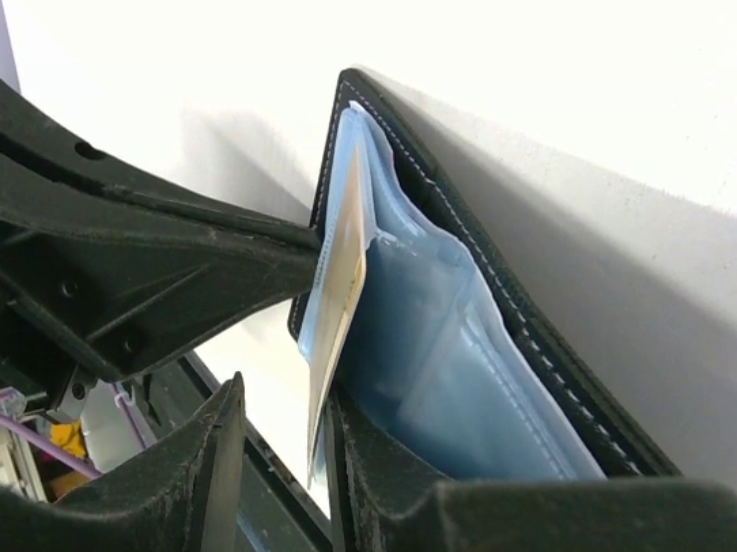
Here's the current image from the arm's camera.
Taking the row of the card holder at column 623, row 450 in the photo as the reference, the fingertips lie above it.
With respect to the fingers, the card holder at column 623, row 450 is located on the right.
